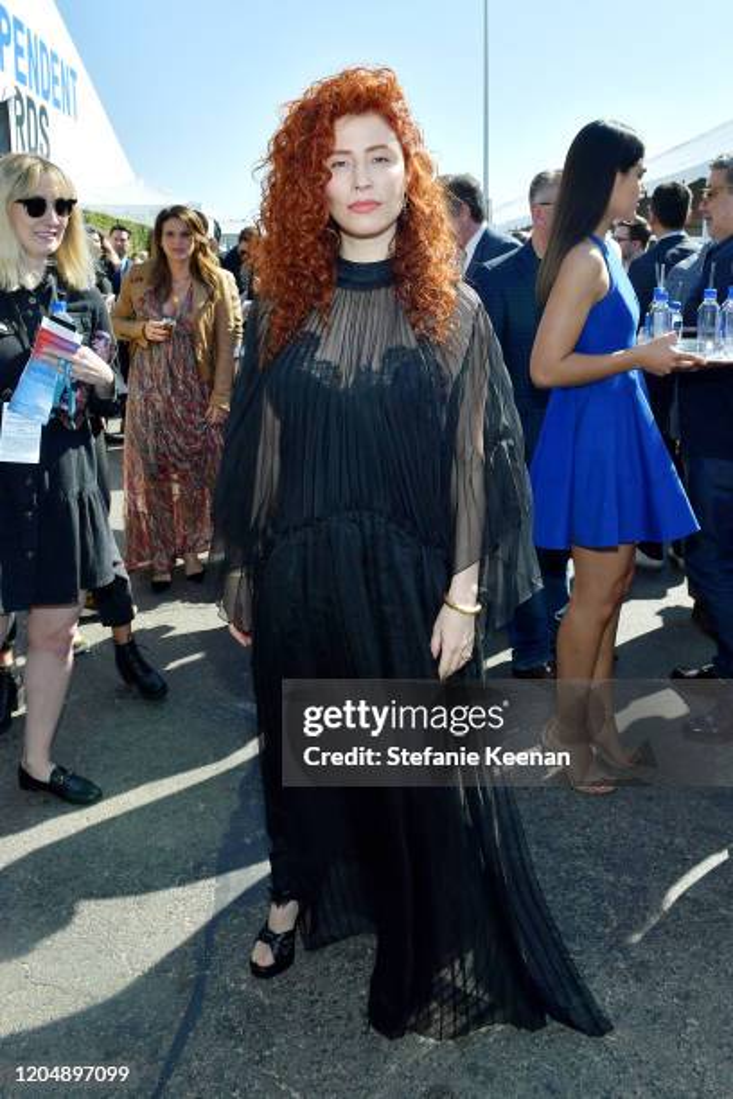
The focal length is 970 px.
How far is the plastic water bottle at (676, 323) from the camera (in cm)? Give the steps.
Edge pixels: (676, 302), (677, 338)
Physical size ≈ 15.1 cm
Apparent size = sqrt((677 - 676)^2 + (338 - 302)^2) = 36 px
Distance from the camera = focal length * physical size / apparent size = 970 * 15.1 / 36 = 406.9 cm
